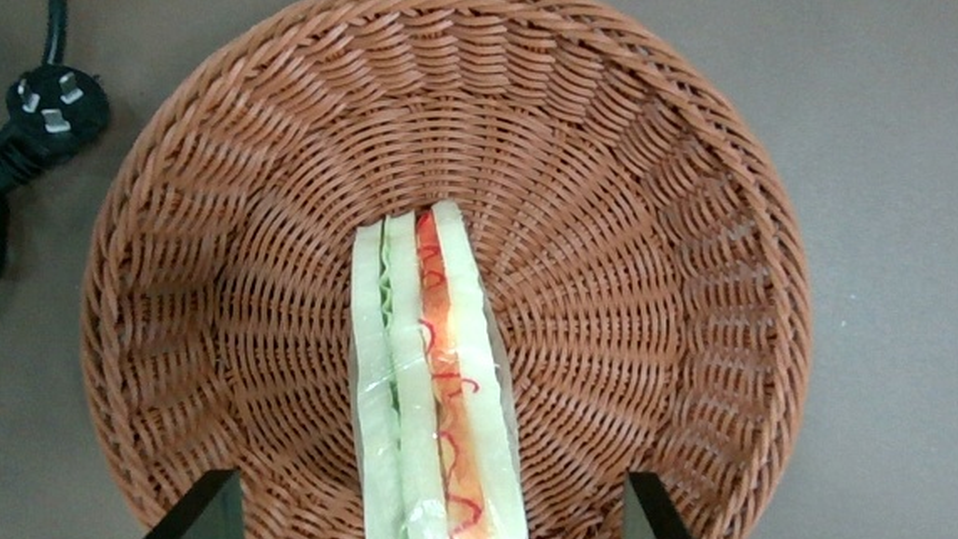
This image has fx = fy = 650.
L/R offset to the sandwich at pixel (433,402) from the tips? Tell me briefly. Roughly 0.5 cm to the left.
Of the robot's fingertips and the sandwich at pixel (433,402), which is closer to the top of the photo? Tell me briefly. The sandwich at pixel (433,402) is nearer the top of the photo than the robot's fingertips.
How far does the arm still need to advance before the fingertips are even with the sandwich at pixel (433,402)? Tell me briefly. Looks like 6.0 cm.
